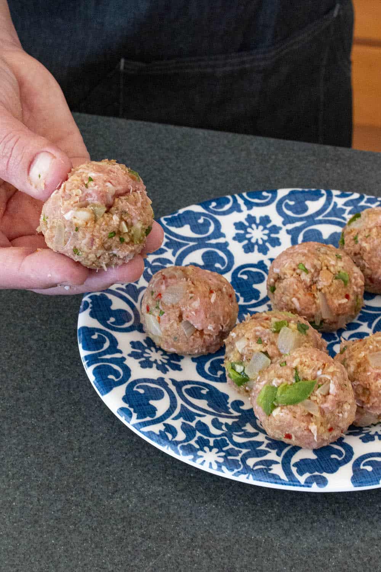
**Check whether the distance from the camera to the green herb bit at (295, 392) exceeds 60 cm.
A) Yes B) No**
B)

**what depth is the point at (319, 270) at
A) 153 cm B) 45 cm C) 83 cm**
B)

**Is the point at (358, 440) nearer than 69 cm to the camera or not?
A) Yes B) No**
A)

